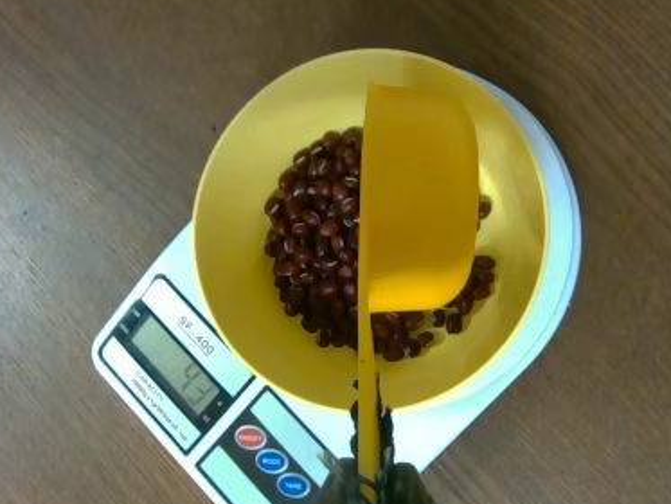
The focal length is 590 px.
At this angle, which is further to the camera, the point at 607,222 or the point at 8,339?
the point at 8,339

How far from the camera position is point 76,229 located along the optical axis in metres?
0.320

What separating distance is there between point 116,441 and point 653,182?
0.288 meters

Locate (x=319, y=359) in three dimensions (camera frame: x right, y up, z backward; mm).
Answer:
(-6, -41, -221)

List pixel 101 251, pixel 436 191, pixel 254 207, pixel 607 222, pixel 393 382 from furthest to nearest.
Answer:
pixel 101 251 > pixel 607 222 > pixel 254 207 > pixel 393 382 > pixel 436 191

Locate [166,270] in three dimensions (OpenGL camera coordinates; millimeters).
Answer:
(-78, -9, -280)

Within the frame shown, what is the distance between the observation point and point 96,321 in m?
0.313

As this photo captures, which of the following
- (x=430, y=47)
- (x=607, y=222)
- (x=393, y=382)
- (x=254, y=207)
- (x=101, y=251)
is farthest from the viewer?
(x=101, y=251)

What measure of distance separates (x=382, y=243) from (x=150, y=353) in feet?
0.598

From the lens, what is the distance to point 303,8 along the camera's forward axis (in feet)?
0.978

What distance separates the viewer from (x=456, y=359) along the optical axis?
0.657 ft

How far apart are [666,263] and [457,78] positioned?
5.25 inches

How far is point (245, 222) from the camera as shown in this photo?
0.741 ft

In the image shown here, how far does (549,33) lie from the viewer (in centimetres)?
26.5

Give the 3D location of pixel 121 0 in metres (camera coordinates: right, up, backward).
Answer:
(-0.113, 0.133, -0.326)

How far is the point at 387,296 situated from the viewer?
0.142 meters

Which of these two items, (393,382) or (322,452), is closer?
(393,382)

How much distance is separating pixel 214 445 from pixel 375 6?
0.223 meters

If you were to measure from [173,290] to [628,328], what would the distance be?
0.677 ft

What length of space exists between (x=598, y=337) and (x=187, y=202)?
0.208 metres

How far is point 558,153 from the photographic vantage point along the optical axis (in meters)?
0.235

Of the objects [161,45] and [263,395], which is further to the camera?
[161,45]

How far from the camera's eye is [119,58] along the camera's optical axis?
1.059ft
